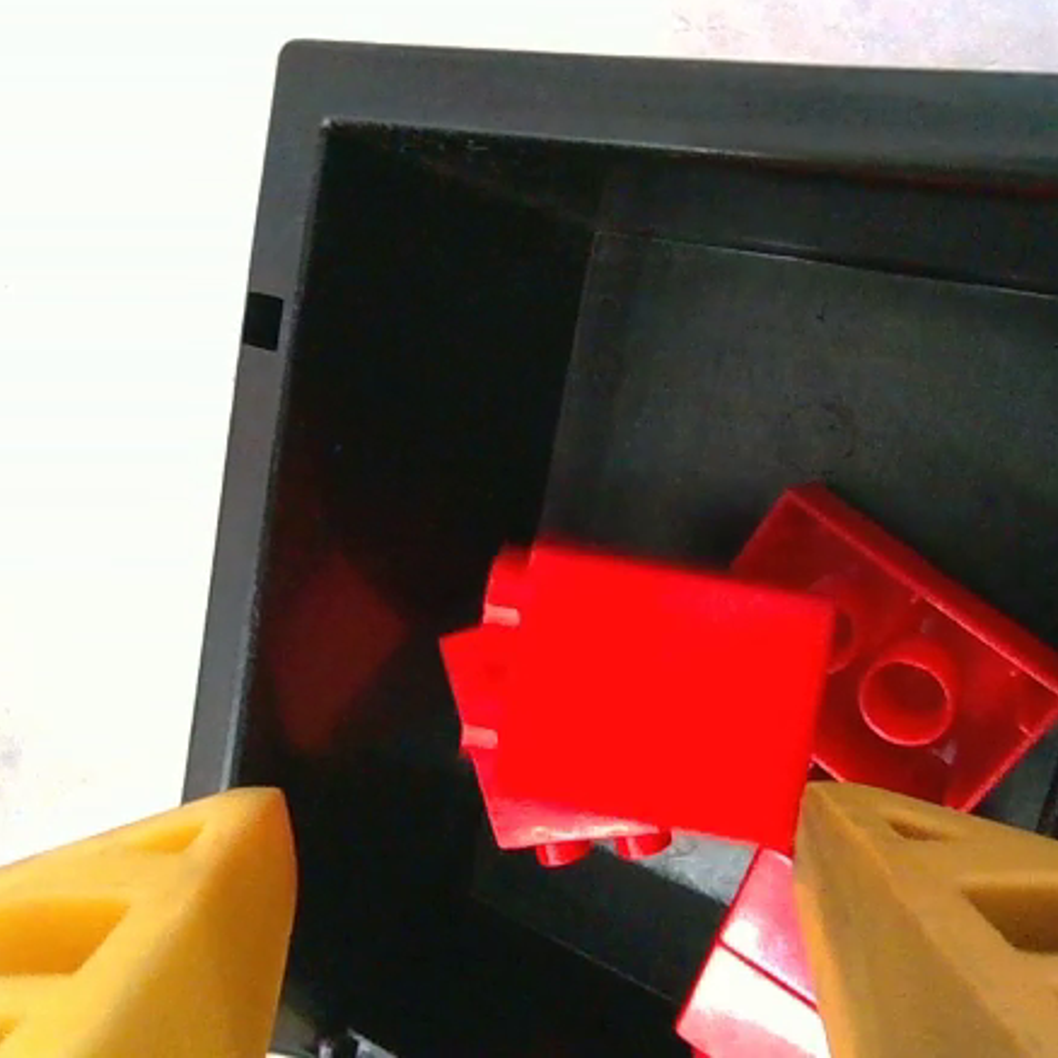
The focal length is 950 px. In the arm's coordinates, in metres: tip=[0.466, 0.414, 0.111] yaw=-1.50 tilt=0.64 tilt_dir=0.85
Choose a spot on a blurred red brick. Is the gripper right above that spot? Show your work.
Blurred red brick: pixel (646, 708)
Going straight down, the gripper lands at: (626, 773)
Offset right in the image ≈ 0.003 m
Offset up in the image ≈ 0.008 m
Image right, in the arm's axes = (cos(yaw), sin(yaw)) = (cos(-1.50), sin(-1.50)) = (0.071, -0.997)
Image up, in the arm's axes = (-sin(yaw), cos(yaw)) = (0.997, 0.071)
Move = offset right * image right + offset up * image up = 0.003 * (0.071, -0.997) + 0.008 * (0.997, 0.071) = (0.008, -0.002) m
New position = tip + move = (0.466, 0.414) + (0.008, -0.002) = (0.474, 0.412) m
Length of the move = sqrt(0.008^2 + (-0.002)^2) = 0.008 m
Lined up (within 0.02 m)? 0.008 < 0.02, so yes
